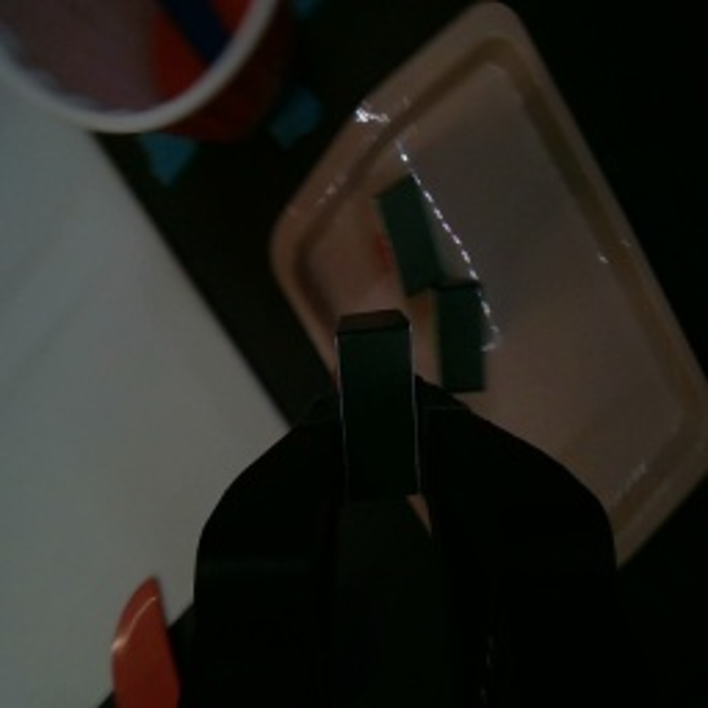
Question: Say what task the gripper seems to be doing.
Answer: picking and placing blocks

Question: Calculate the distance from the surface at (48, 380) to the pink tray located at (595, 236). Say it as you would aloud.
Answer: twenty-nine centimetres

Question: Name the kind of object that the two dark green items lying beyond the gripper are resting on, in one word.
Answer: tray

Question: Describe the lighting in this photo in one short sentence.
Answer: The scene is dimly lit, with deep shadows and a few small bright glints.

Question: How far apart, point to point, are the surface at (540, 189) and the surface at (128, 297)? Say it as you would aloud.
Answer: twenty-two centimetres

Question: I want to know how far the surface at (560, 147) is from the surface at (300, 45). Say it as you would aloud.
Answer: thirteen centimetres

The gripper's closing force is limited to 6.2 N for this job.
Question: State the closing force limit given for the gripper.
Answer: 6.2 N

